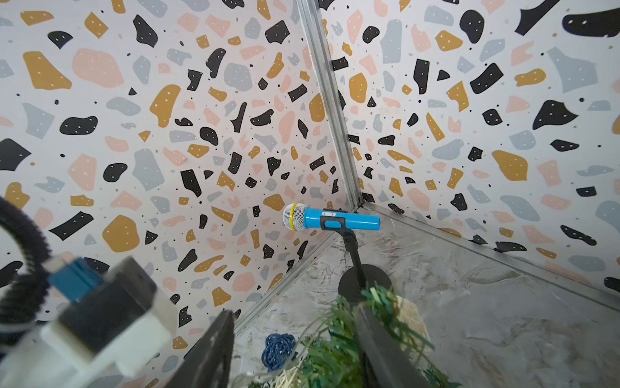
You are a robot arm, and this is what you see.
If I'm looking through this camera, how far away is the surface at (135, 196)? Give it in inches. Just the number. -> 16.5
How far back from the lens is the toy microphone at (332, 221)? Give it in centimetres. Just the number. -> 41.8
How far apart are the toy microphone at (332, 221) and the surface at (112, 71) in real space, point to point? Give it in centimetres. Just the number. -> 43.2
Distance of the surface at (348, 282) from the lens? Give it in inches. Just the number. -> 21.1
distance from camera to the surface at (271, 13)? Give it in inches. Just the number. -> 19.0
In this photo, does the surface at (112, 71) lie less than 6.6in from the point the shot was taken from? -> No.
